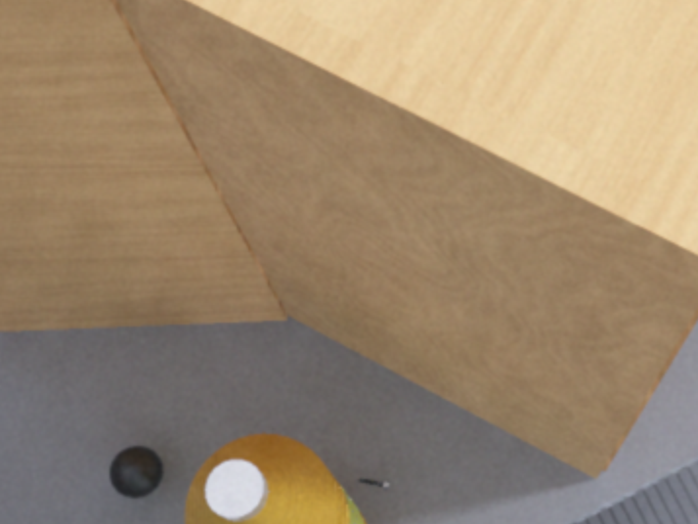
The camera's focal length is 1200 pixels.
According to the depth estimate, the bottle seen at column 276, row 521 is 0.676m from the camera.
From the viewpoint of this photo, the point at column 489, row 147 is 0.462m away.
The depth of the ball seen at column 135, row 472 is 0.935m.
